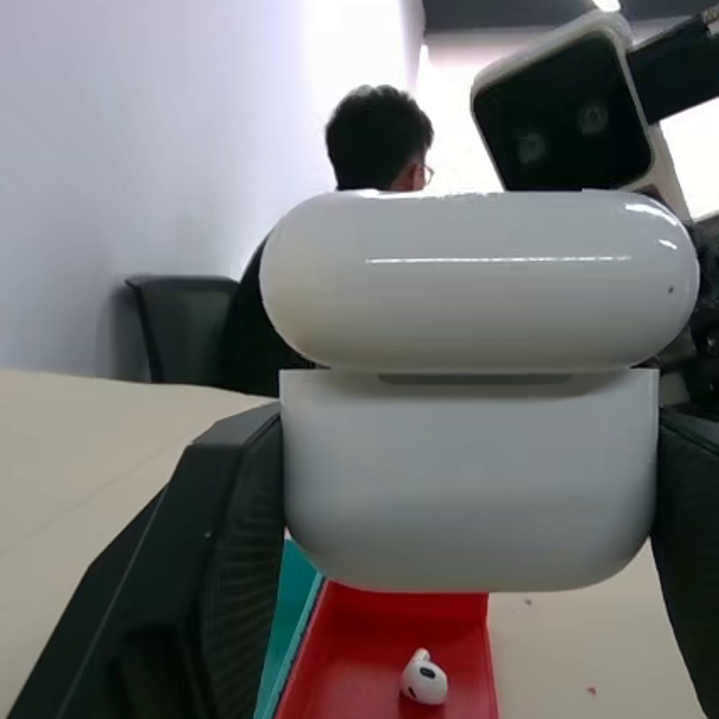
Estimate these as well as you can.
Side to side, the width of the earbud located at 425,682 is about 2 cm.
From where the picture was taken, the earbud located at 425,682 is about 28 cm away.
